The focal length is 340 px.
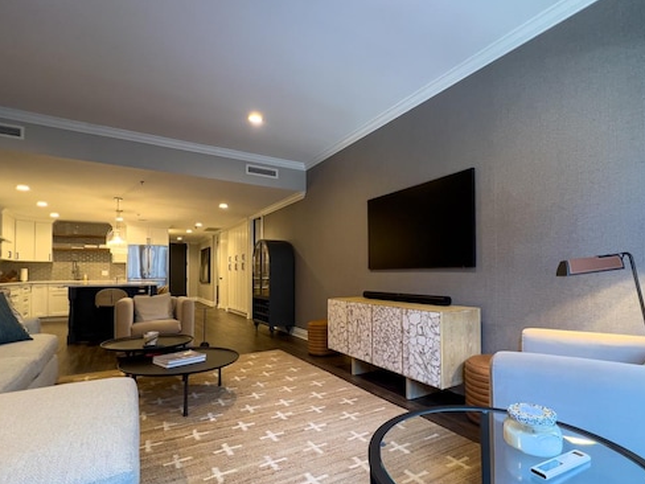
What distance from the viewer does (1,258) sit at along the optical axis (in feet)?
23.7

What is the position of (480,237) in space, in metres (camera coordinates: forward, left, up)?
(2.88, -1.38, 0.03)

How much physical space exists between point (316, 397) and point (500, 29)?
333 centimetres

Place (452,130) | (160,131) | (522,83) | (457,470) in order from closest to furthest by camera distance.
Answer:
(457,470) → (522,83) → (452,130) → (160,131)

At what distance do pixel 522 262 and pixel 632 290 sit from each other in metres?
0.68

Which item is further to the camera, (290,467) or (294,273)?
(294,273)

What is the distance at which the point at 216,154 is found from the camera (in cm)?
503

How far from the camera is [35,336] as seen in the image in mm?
3043

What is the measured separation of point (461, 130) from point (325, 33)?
4.69ft

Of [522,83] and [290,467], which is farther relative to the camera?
[522,83]

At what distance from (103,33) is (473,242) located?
133 inches

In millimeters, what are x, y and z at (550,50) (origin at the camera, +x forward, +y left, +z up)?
(2516, -1673, 1382)

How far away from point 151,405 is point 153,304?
218 cm

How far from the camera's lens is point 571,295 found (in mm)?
2223

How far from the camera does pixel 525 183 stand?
2583 millimetres

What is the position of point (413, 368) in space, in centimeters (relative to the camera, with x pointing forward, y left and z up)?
(279, -78, -109)

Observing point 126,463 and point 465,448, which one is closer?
point 126,463

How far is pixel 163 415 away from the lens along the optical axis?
2542 millimetres

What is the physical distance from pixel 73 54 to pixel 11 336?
235 centimetres

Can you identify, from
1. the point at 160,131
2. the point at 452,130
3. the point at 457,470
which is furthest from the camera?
the point at 160,131

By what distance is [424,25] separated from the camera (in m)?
2.62

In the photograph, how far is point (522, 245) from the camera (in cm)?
255

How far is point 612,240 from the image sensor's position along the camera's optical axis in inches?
81.5
